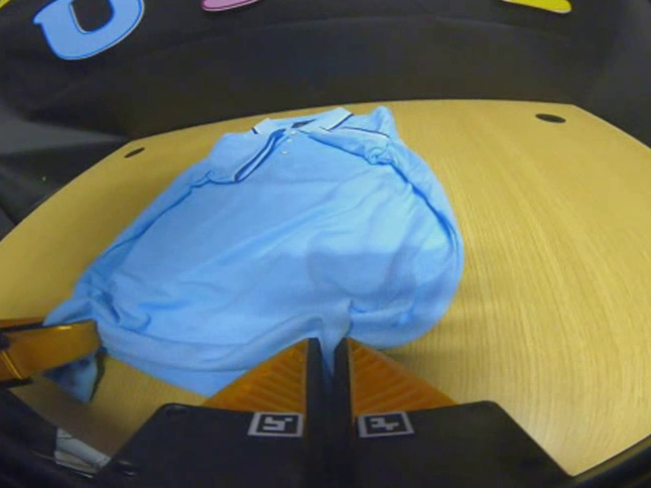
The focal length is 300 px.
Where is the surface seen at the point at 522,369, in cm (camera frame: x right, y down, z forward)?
(11.4, 8.4, 12.8)

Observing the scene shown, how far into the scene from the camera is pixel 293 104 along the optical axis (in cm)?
61.7

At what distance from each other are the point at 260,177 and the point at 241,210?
80 millimetres

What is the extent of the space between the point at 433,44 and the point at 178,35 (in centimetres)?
53.5

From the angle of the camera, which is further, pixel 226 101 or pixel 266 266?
pixel 226 101

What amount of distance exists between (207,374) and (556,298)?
0.779 feet

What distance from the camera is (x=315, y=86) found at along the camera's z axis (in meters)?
0.568

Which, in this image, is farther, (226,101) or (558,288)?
(226,101)

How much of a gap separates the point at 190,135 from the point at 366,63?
1.458ft

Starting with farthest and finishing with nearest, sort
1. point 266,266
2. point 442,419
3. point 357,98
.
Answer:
point 357,98 > point 266,266 > point 442,419

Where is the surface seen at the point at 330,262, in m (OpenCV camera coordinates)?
(0.004, 0.016, 0.225)

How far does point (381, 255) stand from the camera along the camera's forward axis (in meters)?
0.221

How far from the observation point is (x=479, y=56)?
0.424 metres

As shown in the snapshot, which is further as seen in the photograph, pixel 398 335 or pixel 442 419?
pixel 398 335

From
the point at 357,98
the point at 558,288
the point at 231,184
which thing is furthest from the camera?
the point at 357,98

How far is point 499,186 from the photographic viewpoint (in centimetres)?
27.0

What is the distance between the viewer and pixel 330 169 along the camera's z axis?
34.8cm

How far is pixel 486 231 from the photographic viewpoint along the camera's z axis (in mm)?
223

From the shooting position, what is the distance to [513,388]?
12.1cm

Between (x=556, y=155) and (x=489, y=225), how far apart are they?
0.242 metres

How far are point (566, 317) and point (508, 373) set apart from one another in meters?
0.065

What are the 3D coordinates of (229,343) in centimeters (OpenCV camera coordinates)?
(-6.1, 7.3, 17.7)

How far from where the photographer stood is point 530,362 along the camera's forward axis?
0.130m
